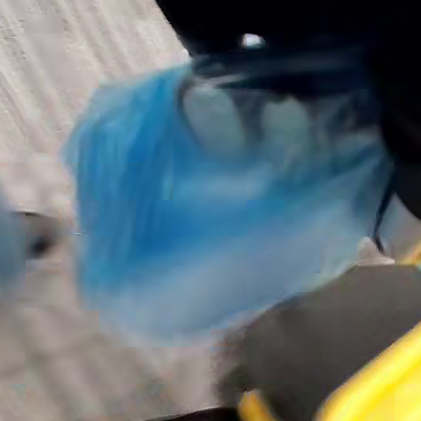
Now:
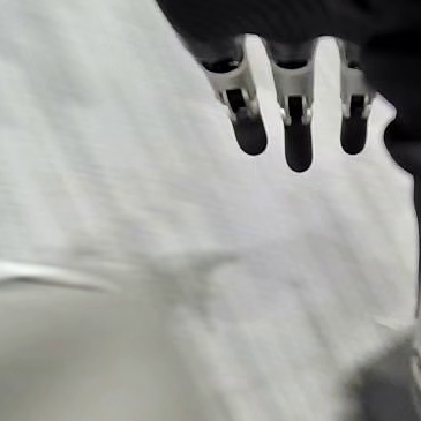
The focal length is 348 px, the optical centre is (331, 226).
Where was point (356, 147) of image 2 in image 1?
moved
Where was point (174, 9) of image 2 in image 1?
on the gripper
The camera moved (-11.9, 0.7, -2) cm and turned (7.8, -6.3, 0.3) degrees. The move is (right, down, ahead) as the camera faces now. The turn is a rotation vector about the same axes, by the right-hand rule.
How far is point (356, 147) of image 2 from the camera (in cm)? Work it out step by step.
In image 1: it moved, so can't triangulate
Estimated depth ≈ 20.6 cm
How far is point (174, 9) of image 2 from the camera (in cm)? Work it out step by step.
In image 1: it moves with the camera, so can't triangulate
Estimated depth ≈ 8.1 cm
